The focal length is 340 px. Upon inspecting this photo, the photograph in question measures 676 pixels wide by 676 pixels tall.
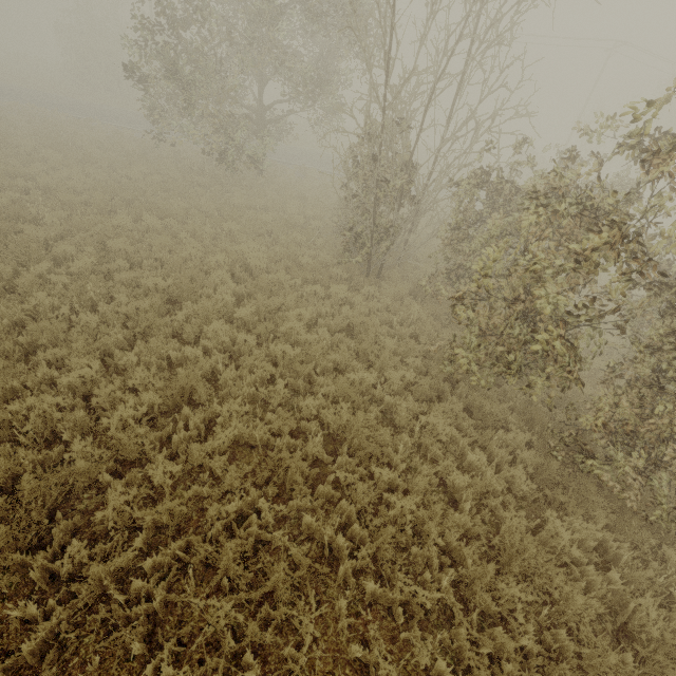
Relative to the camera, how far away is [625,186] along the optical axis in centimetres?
1208

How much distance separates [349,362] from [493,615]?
4505 mm

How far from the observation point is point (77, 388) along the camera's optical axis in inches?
224

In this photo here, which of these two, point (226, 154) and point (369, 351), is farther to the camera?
point (226, 154)

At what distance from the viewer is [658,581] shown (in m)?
4.53

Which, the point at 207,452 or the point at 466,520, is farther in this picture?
the point at 207,452

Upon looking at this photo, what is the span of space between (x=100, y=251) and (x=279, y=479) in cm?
827

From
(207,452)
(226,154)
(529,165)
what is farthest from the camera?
(226,154)

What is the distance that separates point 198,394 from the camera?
5938 millimetres

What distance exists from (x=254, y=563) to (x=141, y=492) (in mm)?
1810

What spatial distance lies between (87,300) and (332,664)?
8.00 metres

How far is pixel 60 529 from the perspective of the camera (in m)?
4.03

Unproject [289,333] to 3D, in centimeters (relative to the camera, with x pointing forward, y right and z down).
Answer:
(777, -110, -11)

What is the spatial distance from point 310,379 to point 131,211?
9.37 metres

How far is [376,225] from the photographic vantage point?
10.1 meters

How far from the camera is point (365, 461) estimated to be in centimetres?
555

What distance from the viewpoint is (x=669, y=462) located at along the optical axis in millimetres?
5148

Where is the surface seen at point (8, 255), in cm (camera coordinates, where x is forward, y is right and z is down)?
(829, -807, -203)

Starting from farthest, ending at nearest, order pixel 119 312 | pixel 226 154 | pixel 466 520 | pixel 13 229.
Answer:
pixel 226 154, pixel 13 229, pixel 119 312, pixel 466 520

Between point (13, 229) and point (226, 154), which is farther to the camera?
point (226, 154)

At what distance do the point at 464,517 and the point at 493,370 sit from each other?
2447mm

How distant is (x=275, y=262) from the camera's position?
1085 cm

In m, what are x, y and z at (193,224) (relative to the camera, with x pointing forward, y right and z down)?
(10.91, -4.65, -3.66)
